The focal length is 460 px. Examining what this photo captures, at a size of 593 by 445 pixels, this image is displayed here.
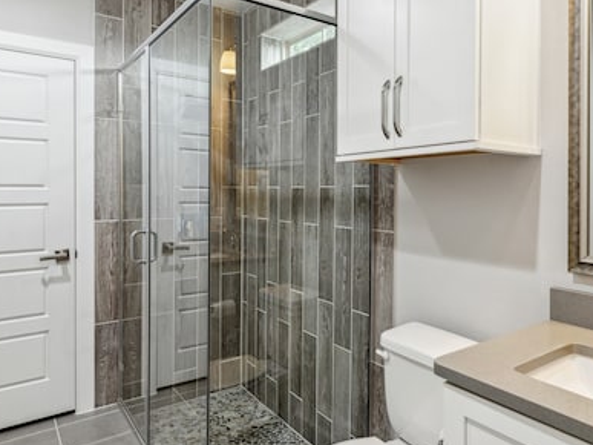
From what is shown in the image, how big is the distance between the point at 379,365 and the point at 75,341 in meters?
1.90

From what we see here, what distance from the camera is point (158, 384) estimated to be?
2430 mm

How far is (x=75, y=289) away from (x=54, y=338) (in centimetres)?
29

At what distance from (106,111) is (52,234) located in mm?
773

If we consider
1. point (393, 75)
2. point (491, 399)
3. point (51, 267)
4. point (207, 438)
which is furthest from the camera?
point (51, 267)

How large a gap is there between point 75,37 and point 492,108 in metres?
2.57

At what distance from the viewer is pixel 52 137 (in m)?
2.85

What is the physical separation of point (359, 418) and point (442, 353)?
2.64 feet

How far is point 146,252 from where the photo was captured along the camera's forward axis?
257 cm

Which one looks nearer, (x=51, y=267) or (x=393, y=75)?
(x=393, y=75)

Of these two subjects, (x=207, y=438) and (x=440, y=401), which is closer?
(x=440, y=401)

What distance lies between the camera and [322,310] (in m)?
2.12

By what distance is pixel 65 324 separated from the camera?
297cm

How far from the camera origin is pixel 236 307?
195 centimetres

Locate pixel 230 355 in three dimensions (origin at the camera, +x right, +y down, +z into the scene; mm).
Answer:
(-249, 527, 1959)

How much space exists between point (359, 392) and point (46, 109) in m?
2.31

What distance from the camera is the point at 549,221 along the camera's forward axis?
1.32 m

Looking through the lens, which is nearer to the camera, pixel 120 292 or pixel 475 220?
pixel 475 220

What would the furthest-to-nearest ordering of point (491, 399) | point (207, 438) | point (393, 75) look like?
point (207, 438), point (393, 75), point (491, 399)

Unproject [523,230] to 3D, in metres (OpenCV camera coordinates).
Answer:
(0.73, 0.03, 1.40)

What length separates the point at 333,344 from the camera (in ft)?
6.96

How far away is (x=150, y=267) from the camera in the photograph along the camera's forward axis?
2.53 m

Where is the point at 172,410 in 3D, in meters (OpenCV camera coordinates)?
(-0.54, 0.84, 2.25)
